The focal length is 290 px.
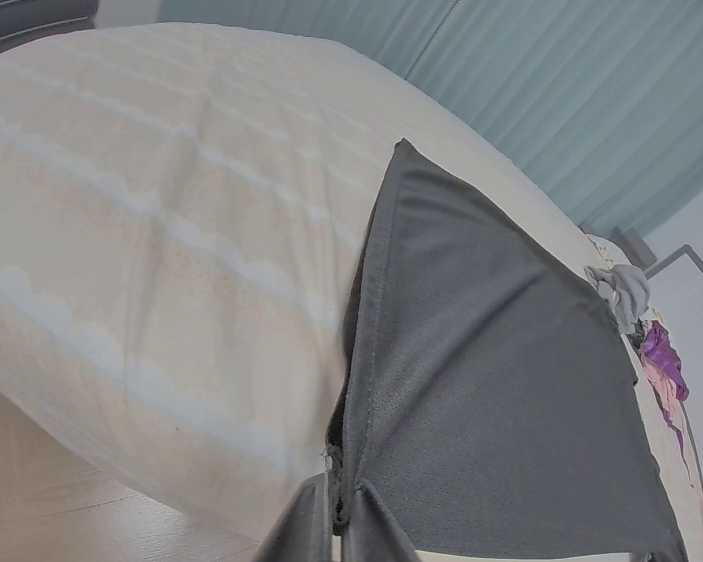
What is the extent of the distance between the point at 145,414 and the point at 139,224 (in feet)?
0.313

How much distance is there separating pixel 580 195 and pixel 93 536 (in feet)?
7.626

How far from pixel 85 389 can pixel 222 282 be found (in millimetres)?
81

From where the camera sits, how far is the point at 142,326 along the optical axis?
0.108 meters

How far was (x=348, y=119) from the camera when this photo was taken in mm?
375

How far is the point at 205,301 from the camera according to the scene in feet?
0.421

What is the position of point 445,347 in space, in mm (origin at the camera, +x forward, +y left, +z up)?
(173, -58, -40)

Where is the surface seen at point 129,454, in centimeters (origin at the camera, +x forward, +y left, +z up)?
(10.0, 10.4, -7.7)

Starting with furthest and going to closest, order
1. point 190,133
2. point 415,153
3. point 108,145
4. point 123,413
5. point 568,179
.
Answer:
point 568,179, point 415,153, point 190,133, point 108,145, point 123,413

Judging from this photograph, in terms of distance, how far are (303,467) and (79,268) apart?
13.8 centimetres

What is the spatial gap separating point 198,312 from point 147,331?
24mm

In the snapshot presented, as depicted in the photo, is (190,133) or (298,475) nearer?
(298,475)

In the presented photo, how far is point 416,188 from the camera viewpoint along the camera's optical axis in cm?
29.6

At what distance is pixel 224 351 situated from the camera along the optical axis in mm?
120

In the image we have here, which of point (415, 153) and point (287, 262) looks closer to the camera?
point (287, 262)

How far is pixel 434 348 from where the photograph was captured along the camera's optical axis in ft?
0.552

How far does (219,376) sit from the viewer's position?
0.371 feet

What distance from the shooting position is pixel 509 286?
25.9 centimetres

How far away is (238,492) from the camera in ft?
0.338

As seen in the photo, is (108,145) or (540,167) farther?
(540,167)

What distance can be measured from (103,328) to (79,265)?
36 millimetres

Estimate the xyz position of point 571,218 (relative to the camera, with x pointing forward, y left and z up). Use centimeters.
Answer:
(160.1, -135.6, 43.4)

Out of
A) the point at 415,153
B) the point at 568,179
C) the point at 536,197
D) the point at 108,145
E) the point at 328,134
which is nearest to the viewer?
the point at 108,145
